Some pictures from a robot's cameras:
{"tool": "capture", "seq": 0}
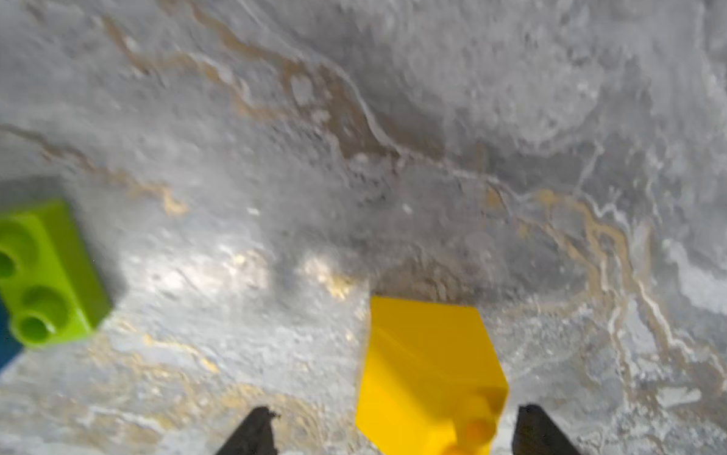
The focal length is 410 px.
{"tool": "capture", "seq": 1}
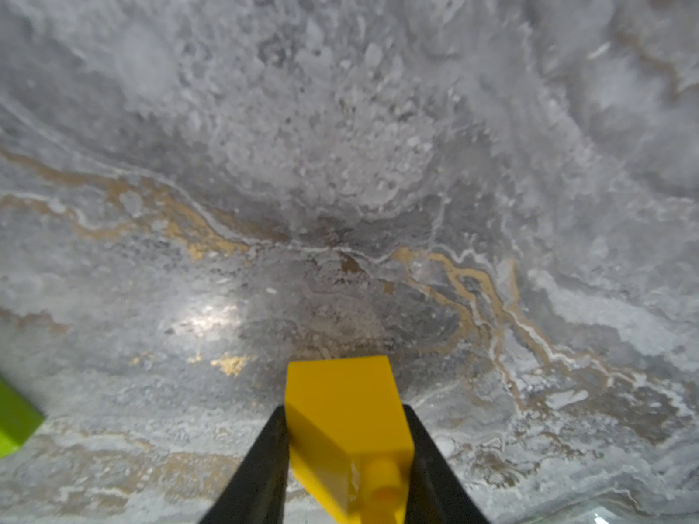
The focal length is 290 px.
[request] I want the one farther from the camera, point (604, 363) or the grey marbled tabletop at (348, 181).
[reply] Point (604, 363), by depth.
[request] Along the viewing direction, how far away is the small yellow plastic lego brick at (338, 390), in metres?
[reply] Looks like 0.083 m.
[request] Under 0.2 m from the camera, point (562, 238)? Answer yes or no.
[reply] Yes.
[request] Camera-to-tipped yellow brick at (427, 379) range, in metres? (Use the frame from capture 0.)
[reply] Close to 0.094 m.
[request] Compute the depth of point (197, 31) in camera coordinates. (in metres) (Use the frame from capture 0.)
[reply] I'd estimate 0.091 m.
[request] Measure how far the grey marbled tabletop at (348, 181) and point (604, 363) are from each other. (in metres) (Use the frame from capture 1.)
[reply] The distance is about 0.112 m.
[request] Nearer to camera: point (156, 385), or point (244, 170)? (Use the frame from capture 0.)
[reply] It looks like point (244, 170) is nearer.
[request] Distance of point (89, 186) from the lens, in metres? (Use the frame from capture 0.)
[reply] I'd estimate 0.106 m.
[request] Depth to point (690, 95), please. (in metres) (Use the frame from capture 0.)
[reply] Around 0.096 m.
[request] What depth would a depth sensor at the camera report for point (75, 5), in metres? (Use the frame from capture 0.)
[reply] Point (75, 5) sits about 0.089 m away.
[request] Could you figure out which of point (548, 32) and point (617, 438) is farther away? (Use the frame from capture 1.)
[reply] Point (617, 438), by depth.
